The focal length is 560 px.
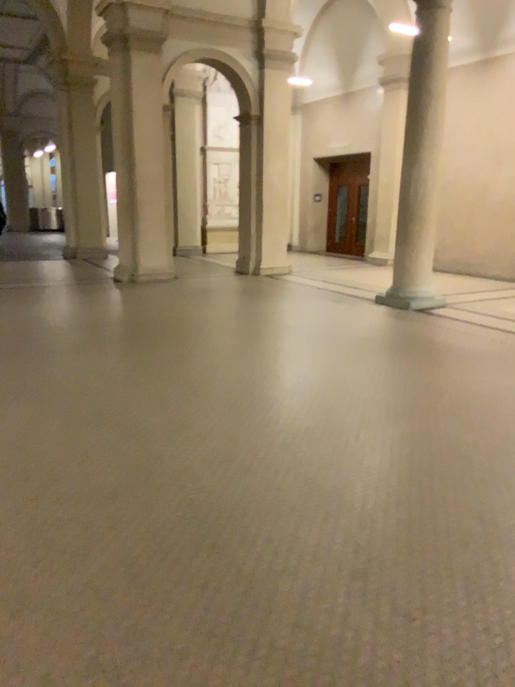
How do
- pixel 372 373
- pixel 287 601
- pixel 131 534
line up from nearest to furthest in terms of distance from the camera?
pixel 287 601
pixel 131 534
pixel 372 373

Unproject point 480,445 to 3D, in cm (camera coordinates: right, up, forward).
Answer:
(141, -69, 355)

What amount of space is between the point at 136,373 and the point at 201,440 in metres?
1.51

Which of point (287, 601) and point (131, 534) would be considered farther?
point (131, 534)

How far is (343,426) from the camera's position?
150 inches

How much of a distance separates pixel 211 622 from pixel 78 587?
0.56m

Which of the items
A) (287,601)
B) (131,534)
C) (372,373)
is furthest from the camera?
(372,373)

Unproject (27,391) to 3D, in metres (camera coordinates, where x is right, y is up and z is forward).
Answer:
(-1.80, -0.44, 4.41)

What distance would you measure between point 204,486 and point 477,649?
153cm

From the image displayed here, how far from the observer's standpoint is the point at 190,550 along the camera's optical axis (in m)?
2.45

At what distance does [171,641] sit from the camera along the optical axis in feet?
6.38

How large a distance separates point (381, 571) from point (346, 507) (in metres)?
0.50

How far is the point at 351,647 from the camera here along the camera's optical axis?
1.93 metres

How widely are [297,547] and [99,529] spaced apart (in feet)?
3.01

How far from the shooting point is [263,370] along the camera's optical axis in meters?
4.98

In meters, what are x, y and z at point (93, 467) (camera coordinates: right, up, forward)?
(-0.92, -0.74, 3.20)

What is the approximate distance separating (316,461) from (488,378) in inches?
91.6

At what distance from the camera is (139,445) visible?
3.48 m

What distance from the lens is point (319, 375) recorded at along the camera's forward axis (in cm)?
487

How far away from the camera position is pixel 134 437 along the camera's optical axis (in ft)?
11.8

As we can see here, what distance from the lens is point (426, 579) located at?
90.1 inches

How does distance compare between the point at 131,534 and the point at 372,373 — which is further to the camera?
the point at 372,373
